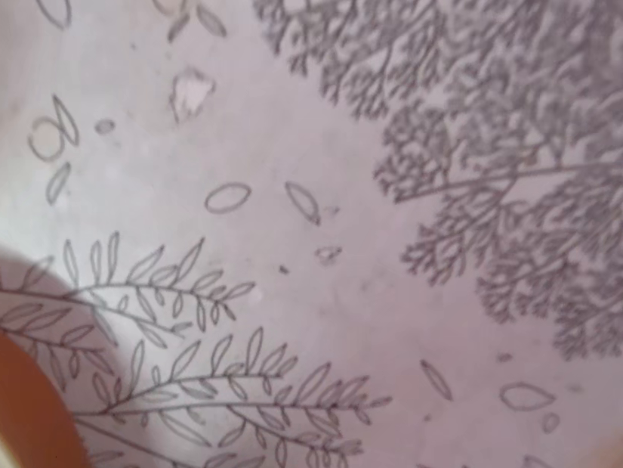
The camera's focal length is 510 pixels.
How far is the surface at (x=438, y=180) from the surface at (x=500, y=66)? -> About 1.7 cm, straight-line.
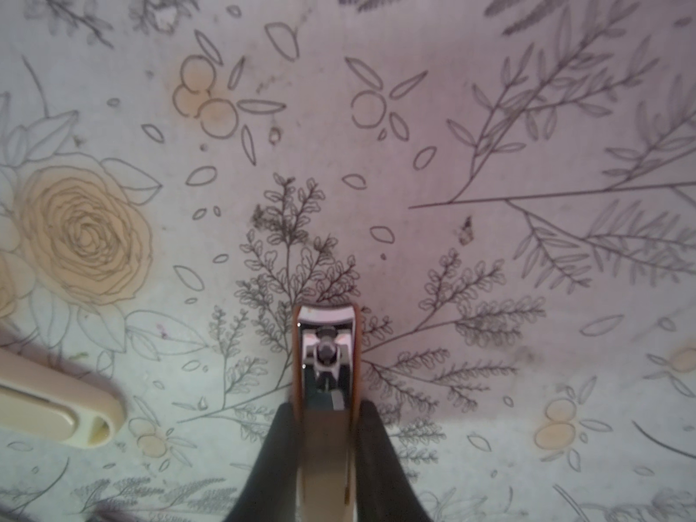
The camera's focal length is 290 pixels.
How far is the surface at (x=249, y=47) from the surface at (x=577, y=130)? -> About 8.4 cm, straight-line.
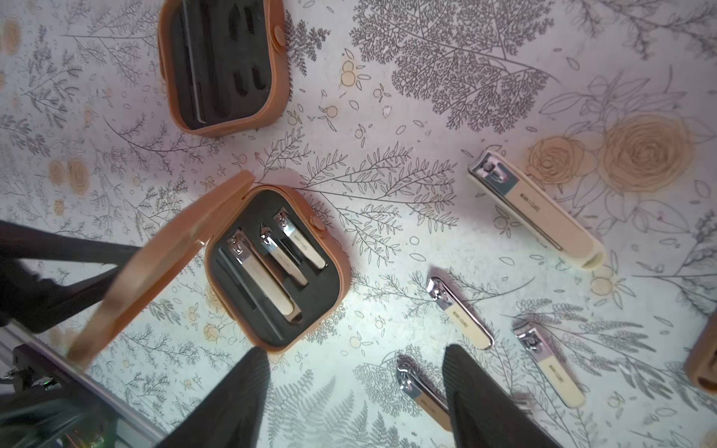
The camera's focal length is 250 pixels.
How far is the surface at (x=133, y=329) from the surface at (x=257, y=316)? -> About 18.9 cm, straight-line.
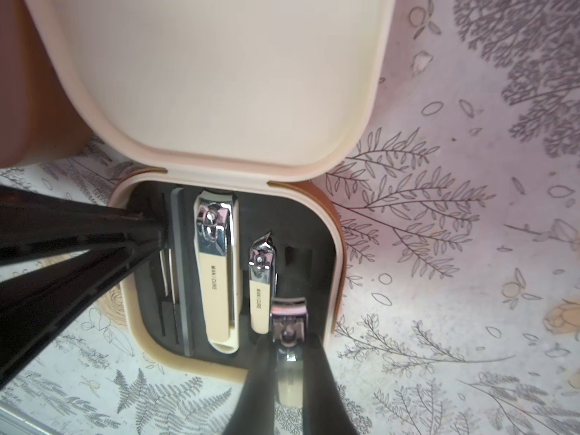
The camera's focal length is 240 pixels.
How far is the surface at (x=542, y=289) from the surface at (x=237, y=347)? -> About 14.9 cm, straight-line.
